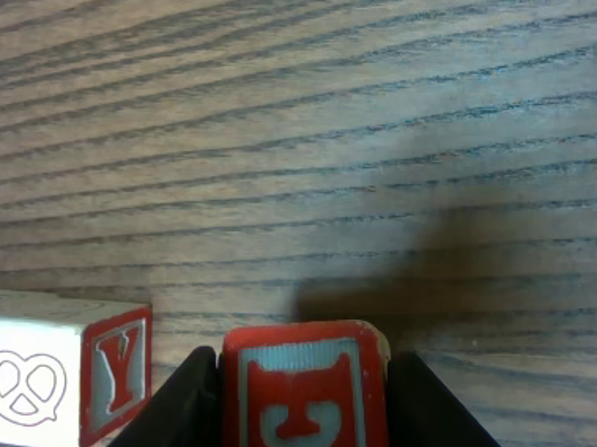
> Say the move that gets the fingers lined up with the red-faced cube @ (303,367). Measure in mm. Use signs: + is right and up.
(-3, 12)
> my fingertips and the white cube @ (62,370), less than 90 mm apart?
Yep
